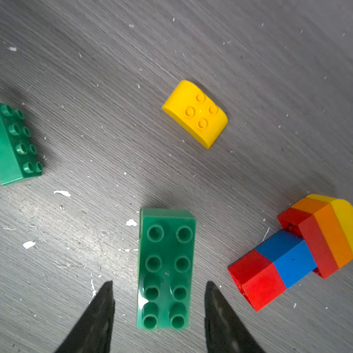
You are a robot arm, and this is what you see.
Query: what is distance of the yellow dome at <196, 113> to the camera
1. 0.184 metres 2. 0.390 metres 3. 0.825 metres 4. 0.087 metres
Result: 1
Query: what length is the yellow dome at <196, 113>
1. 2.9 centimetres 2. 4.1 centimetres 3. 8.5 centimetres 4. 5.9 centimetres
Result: 4
